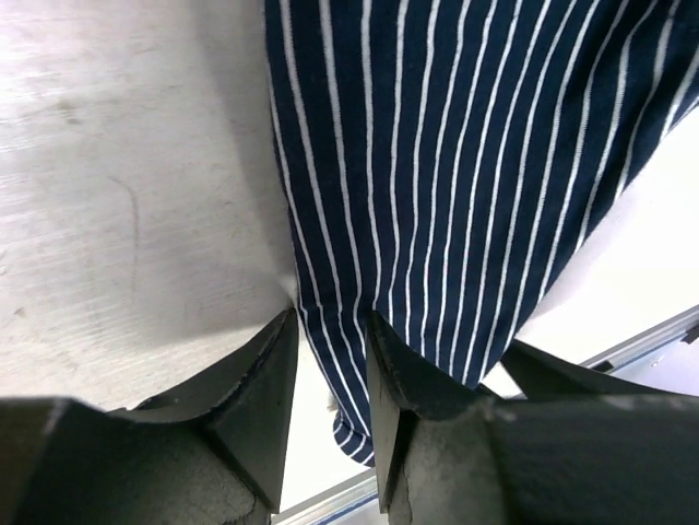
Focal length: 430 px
Input: How far should you strafe to line up with the garment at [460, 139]?
Output: 3.6 centimetres right
Input: The garment is how far from the camera?
Output: 12.0 centimetres
